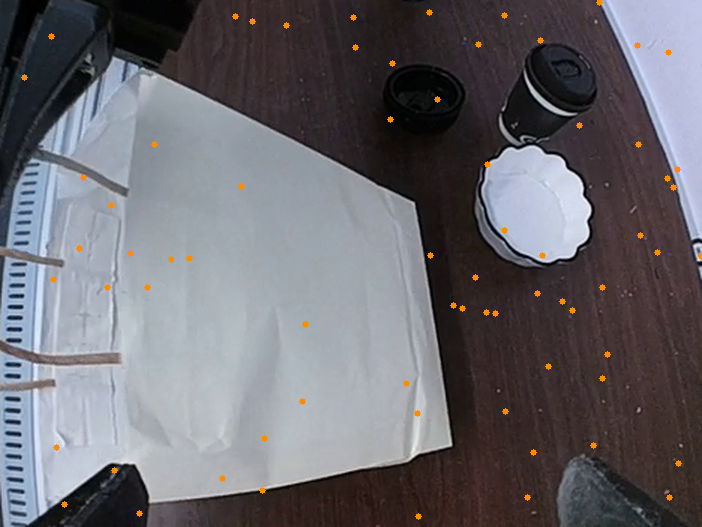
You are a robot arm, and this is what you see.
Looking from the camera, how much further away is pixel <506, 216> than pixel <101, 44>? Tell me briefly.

It's 38.7 centimeters farther away.

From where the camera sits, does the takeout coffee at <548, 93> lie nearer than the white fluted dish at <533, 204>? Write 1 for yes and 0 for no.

1

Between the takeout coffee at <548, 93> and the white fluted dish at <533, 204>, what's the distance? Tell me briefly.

My estimate is 12.9 centimeters.

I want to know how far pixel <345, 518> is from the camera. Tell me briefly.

It's about 42.6 centimeters away.

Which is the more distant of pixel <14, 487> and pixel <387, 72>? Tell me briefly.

Pixel <387, 72>.

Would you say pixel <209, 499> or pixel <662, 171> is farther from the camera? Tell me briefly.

Probably pixel <662, 171>.

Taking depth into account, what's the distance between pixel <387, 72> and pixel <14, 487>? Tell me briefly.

Somewhere around 60.2 centimeters.

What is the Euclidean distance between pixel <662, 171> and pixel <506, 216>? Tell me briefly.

Estimated: 29.1 centimeters.

